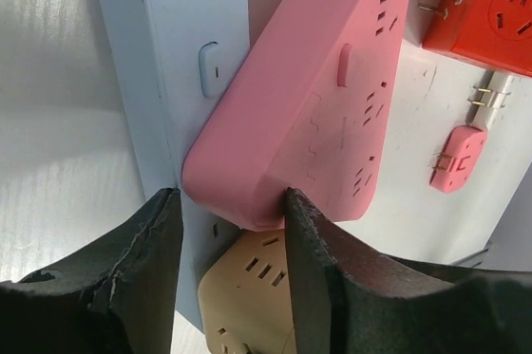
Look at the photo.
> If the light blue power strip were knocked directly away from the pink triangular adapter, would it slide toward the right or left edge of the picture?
Left.
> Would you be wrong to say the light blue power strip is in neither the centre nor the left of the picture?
Yes.
